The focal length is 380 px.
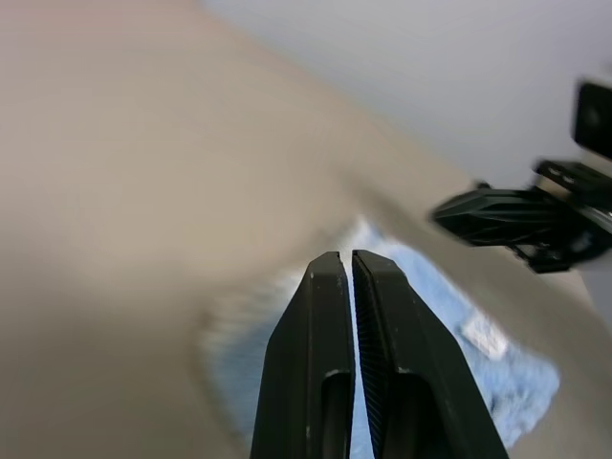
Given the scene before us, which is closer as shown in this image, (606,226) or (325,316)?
(325,316)

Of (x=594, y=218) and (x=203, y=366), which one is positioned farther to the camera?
(x=594, y=218)

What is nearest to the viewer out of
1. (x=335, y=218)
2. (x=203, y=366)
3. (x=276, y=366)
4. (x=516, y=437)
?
(x=276, y=366)

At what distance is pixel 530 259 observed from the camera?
0.221 meters

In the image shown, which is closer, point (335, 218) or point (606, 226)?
point (606, 226)

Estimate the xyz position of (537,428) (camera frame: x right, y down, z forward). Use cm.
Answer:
(13.0, 11.1, 20.8)

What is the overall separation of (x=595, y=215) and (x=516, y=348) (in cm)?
10.6

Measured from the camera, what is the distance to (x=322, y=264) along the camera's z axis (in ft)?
0.284

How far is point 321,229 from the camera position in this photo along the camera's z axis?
0.832 ft

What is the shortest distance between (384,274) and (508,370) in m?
0.205

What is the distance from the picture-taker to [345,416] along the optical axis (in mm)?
62

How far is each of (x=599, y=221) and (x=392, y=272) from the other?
18.4 cm

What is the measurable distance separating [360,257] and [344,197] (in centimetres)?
22.3

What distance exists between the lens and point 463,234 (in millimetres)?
214

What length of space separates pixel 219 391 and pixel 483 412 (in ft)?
0.347

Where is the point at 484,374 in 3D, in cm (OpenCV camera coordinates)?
(10.6, 8.6, 22.2)

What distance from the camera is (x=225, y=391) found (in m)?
0.140

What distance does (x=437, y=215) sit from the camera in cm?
20.9

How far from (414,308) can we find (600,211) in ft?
0.619

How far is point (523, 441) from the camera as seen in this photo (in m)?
0.197

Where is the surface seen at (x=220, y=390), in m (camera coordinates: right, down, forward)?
(-0.032, 0.060, 0.140)

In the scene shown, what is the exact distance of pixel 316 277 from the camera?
3.13 inches

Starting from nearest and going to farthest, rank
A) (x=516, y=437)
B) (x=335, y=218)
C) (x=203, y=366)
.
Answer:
(x=203, y=366) < (x=516, y=437) < (x=335, y=218)
